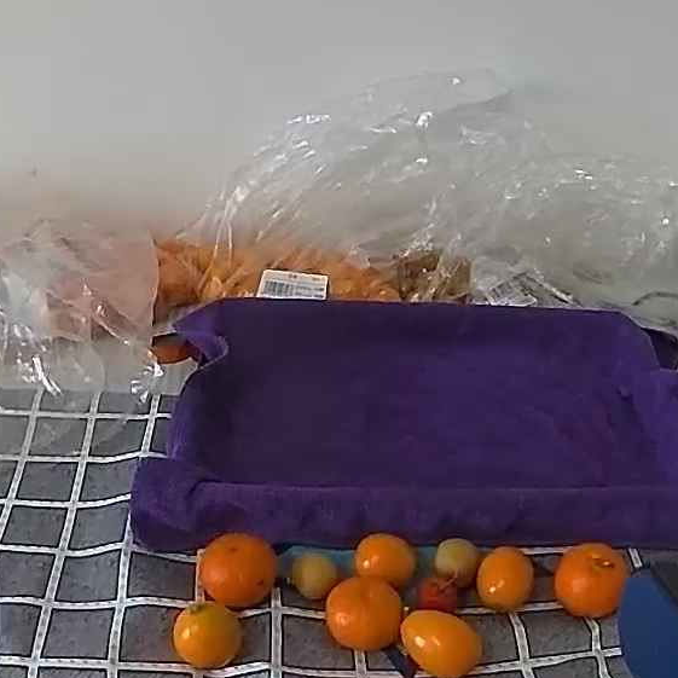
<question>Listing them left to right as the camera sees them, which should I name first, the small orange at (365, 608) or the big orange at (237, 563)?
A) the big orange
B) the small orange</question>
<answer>A</answer>
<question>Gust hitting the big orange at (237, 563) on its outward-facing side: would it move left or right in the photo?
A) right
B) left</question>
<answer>A</answer>
